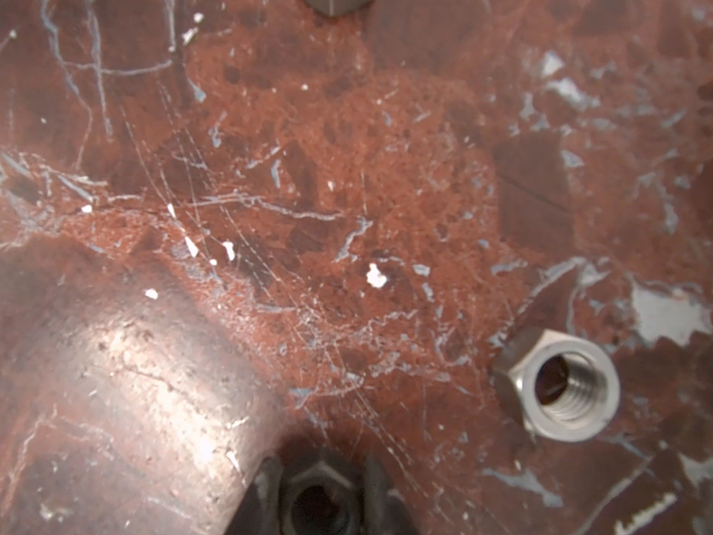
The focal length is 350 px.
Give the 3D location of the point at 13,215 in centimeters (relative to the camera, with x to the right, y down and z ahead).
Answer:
(-10.3, -1.5, 9.4)

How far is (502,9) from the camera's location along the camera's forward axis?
105 millimetres

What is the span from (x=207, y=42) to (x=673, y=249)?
14.1 cm

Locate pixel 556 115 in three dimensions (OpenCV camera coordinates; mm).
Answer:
(54, -39, 105)

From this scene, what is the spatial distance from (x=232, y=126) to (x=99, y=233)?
4.9cm

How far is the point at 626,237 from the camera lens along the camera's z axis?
105 mm

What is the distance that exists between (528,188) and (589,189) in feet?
0.054

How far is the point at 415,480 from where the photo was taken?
0.099 m

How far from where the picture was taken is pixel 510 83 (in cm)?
10.5

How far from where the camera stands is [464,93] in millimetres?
104

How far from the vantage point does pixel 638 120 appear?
10.7 centimetres

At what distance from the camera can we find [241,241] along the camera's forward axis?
9.8 cm

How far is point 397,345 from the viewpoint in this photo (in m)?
0.100

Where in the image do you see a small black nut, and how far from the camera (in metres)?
[320,510], 0.092 metres

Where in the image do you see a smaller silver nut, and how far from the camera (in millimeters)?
(554,384), 102 millimeters

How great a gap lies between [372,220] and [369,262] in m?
0.011
